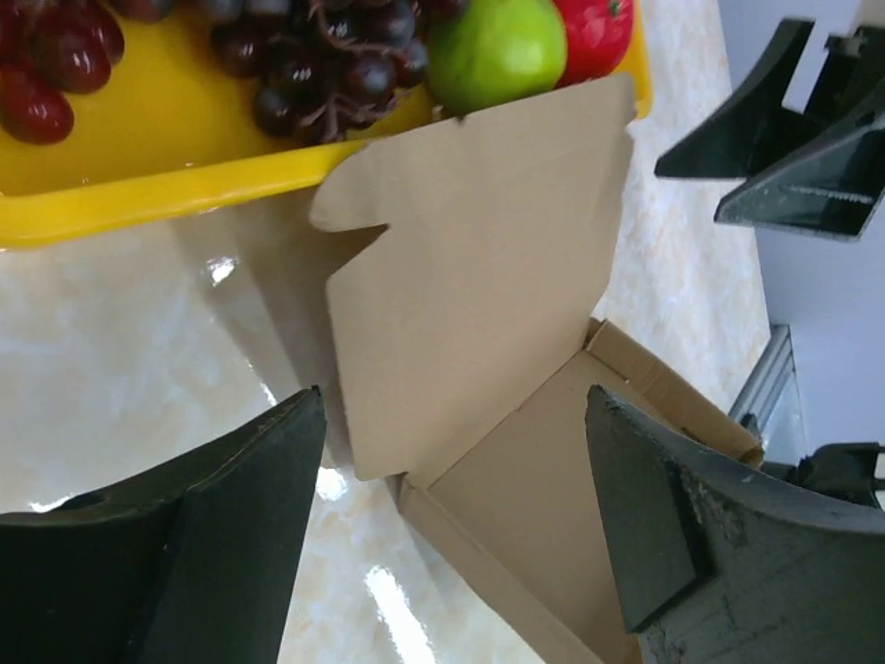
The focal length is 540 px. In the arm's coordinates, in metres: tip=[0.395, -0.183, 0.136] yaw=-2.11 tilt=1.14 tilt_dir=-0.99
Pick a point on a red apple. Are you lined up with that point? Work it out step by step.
Red apple: pixel (598, 24)
Where the gripper would land, going straight down: (269, 394)
Gap right in the picture ≈ 0.149 m
Gap up in the picture ≈ 0.203 m
Picture right, in the arm's axes = (cos(yaw), sin(yaw)) = (cos(-2.11), sin(-2.11)) = (-0.513, -0.858)
Picture up, in the arm's axes = (-sin(yaw), cos(yaw)) = (0.858, -0.513)
Move = gap right × picture right + gap up × picture up = 0.149 × (-0.513, -0.858) + 0.203 × (0.858, -0.513) = (0.098, -0.232) m
New position = tip + move = (0.395, -0.183) + (0.098, -0.232) = (0.493, -0.415) m
Distance to move = √(0.098² + (-0.232)²) = 0.252 m
Lined up (within 0.02 m)? 0.252 ≥ 0.02, so no
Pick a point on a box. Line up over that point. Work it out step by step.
Box: pixel (472, 352)
Where the gripper would land, going straight down: (269, 394)
Gap right in the picture ≈ 0.098 m
Gap up in the picture ≈ 0.020 m
Picture right, in the arm's axes = (cos(yaw), sin(yaw)) = (cos(-2.11), sin(-2.11)) = (-0.513, -0.858)
Picture up, in the arm's axes = (-sin(yaw), cos(yaw)) = (0.858, -0.513)
Move = gap right × picture right + gap up × picture up = 0.098 × (-0.513, -0.858) + 0.020 × (0.858, -0.513) = (-0.033, -0.094) m
New position = tip + move = (0.395, -0.183) + (-0.033, -0.094) = (0.362, -0.277) m
Distance to move = √((-0.033)² + (-0.094)²) = 0.100 m
Lined up before moving (within 0.02 m)? 0.100 ≥ 0.02, so no
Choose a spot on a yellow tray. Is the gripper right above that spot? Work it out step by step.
Yellow tray: pixel (163, 145)
Where the gripper would land, going straight down: (269, 394)
Gap right in the picture ≈ -0.050 m
Gap up in the picture ≈ 0.094 m
Picture right, in the arm's axes = (cos(yaw), sin(yaw)) = (cos(-2.11), sin(-2.11)) = (-0.513, -0.858)
Picture up, in the arm's axes = (-sin(yaw), cos(yaw)) = (0.858, -0.513)
Move = gap right × picture right + gap up × picture up = -0.050 × (-0.513, -0.858) + 0.094 × (0.858, -0.513) = (0.106, -0.005) m
New position = tip + move = (0.395, -0.183) + (0.106, -0.005) = (0.501, -0.188) m
Distance to move = √(0.106² + (-0.005)²) = 0.106 m
Lined up (within 0.02 m)? 0.106 ≥ 0.02, so no
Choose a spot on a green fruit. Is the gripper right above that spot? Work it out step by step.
Green fruit: pixel (495, 56)
Where the gripper would land, going straight down: (269, 394)
Gap right in the picture ≈ 0.077 m
Gap up in the picture ≈ 0.158 m
Picture right, in the arm's axes = (cos(yaw), sin(yaw)) = (cos(-2.11), sin(-2.11)) = (-0.513, -0.858)
Picture up, in the arm's axes = (-sin(yaw), cos(yaw)) = (0.858, -0.513)
Move = gap right × picture right + gap up × picture up = 0.077 × (-0.513, -0.858) + 0.158 × (0.858, -0.513) = (0.096, -0.147) m
New position = tip + move = (0.395, -0.183) + (0.096, -0.147) = (0.491, -0.330) m
Distance to move = √(0.096² + (-0.147)²) = 0.176 m
Lined up (within 0.02 m)? 0.176 ≥ 0.02, so no
